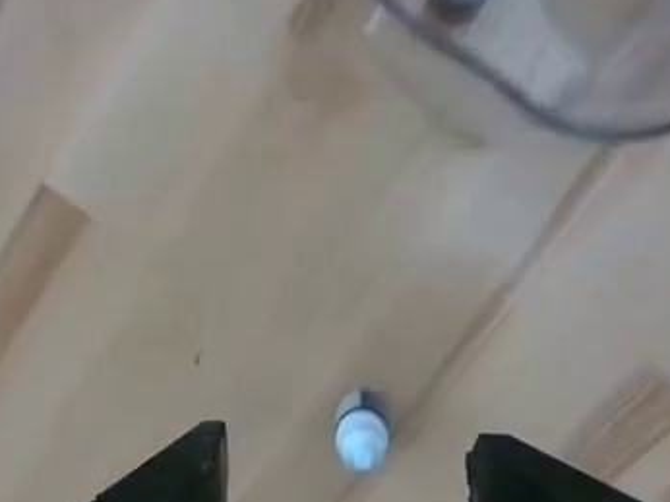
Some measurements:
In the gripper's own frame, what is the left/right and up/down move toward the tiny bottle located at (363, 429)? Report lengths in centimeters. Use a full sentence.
Aligning the claw with the tiny bottle located at (363, 429) in the gripper's frame takes 1.2 centimeters to the right and 4.7 centimeters down.
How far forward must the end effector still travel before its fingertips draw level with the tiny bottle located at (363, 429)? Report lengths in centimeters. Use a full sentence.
To be level with the tiny bottle located at (363, 429), the gripper must still advance 9.9 centimeters.
